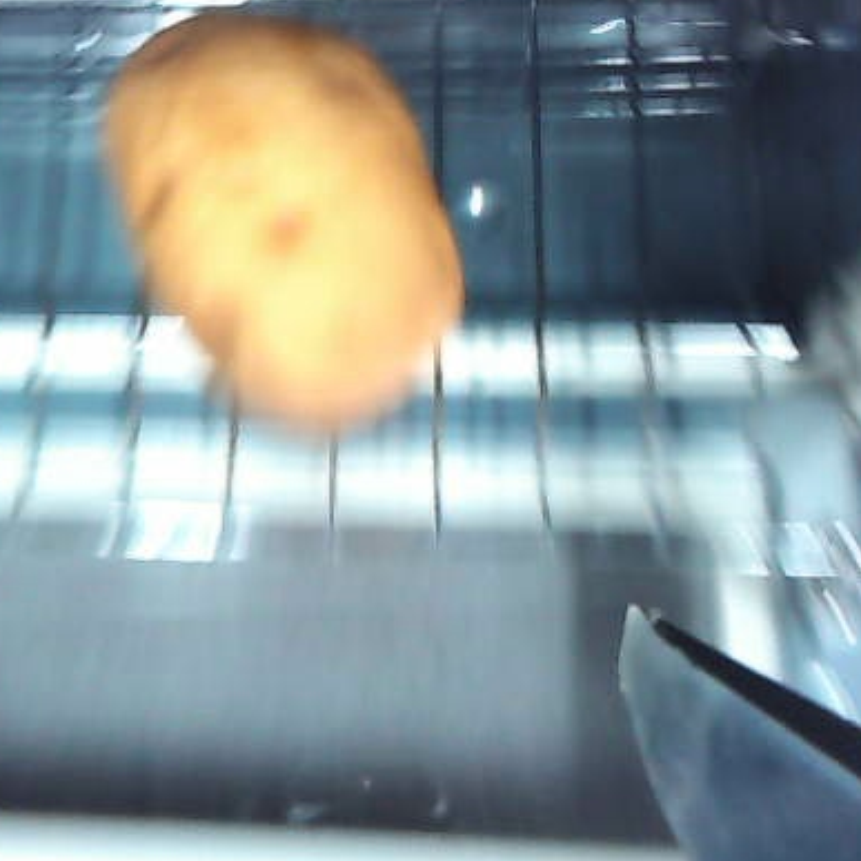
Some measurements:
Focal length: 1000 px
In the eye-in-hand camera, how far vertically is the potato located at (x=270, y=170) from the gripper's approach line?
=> up: 5.3 centimetres
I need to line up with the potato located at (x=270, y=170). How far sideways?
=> left: 0.6 centimetres
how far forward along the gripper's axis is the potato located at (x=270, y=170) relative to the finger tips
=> 6.9 centimetres
